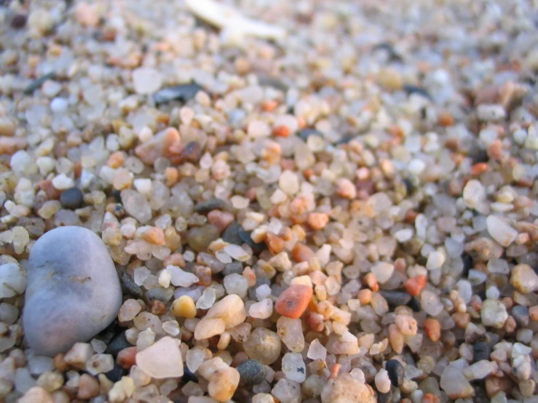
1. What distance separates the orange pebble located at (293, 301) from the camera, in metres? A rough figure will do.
0.08 m
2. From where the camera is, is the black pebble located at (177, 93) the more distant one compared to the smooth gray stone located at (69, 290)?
yes
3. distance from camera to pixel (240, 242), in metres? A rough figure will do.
0.08 m
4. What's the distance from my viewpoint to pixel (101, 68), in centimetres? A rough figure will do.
10 cm
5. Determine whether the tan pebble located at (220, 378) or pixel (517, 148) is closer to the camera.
the tan pebble located at (220, 378)
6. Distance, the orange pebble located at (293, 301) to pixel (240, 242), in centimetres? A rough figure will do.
1 cm
